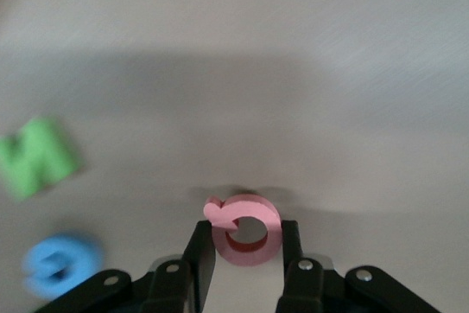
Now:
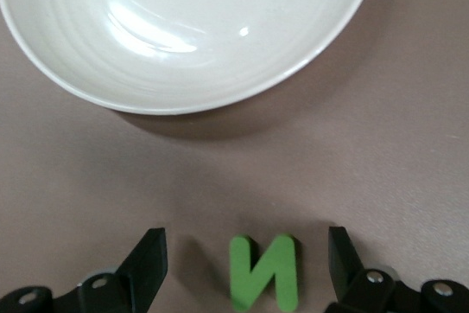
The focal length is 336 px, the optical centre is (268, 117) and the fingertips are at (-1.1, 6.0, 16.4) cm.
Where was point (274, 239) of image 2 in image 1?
[27, 125]
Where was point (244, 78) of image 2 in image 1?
out of view
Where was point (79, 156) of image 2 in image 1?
out of view
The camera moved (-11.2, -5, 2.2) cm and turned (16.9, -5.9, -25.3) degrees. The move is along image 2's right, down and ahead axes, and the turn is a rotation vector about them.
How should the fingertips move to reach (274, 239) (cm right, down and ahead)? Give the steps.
Same point in image 1: (27, 125)
Lens distortion: small
Without the rotation = (27, 125) rotated by (-16.9, 5.9, 25.3) degrees = (71, 127)
Parallax in x = 71 - 274 = -203 px
Pixels from centre = 71 - 268 = -197 px
Depth = (focal length * move right - pixels from centre * move ahead) / parallax = (336 * (-11.2) - (-197) * 2.2) / (-203) = (-3763.2 - (-433.4)) / (-203) = -3329.8 / (-203) = 16.4 cm
Right of the camera = (x - centre x) * depth / focal length = (274 - 268) * 16.4 / 336 = 0.3 cm
Down from the camera = (y - centre y) * depth / focal length = (239 - 117) * 16.4 / 336 = 6.0 cm
Offset = (right, down, depth) - fingertips = (0.3, 6.0, 16.4) - (-1.1, 6.0, 16.4) = (1.4, 0.0, 0.0) cm
Would the fingertips close on that exact spot? yes
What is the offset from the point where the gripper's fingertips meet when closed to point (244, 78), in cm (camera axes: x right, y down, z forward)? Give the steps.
Same point in image 1: out of view, so can't triangulate
Estimated depth ~ 15.7 cm
Right of the camera = (x - centre x) * depth / focal length = (244 - 268) * 15.7 / 336 = -1.1 cm
Down from the camera = (y - centre y) * depth / focal length = (78 - 117) * 15.7 / 336 = -1.8 cm
Offset = (right, down, depth) - fingertips = (-1.1, -1.8, 15.7) - (-1.1, 6.0, 16.4) = (0.0, -7.8, -0.7) cm
Would the fingertips close on that exact spot? no
